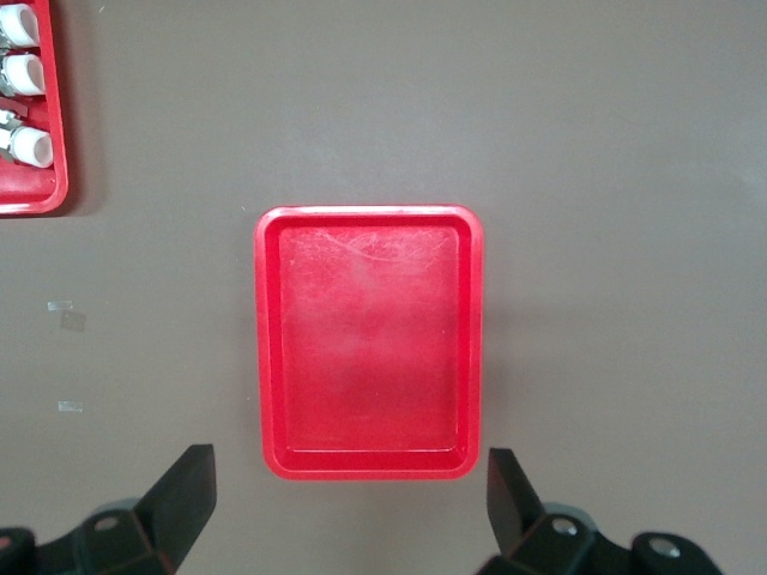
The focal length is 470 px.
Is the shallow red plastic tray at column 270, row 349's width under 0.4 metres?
Yes

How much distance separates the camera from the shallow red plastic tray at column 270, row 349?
554 millimetres

